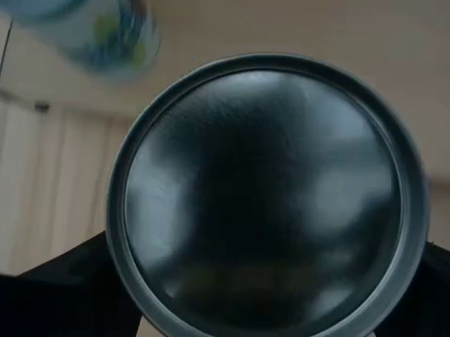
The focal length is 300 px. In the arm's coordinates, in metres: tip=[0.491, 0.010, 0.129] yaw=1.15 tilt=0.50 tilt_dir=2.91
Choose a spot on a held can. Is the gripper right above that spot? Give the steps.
Held can: at (263, 196)
Where the gripper would land: (256, 224)
Offset right in the image ≈ 0.003 m
Offset up in the image ≈ 0.008 m
Image right, in the arm's axes = (cos(yaw), sin(yaw)) = (cos(1.15), sin(1.15)) = (0.408, 0.913)
Image up, in the arm's axes = (-sin(yaw), cos(yaw)) = (-0.913, 0.408)
Move = offset right * image right + offset up * image up = 0.003 * (0.408, 0.913) + 0.008 * (-0.913, 0.408) = (-0.006, 0.006) m
New position = tip + move = (0.491, 0.010) + (-0.006, 0.006) = (0.485, 0.016) m
Distance to move = sqrt((-0.006)^2 + 0.006^2) = 0.008 m
Lined up (within 0.02 m)? 0.008 < 0.02, so yes
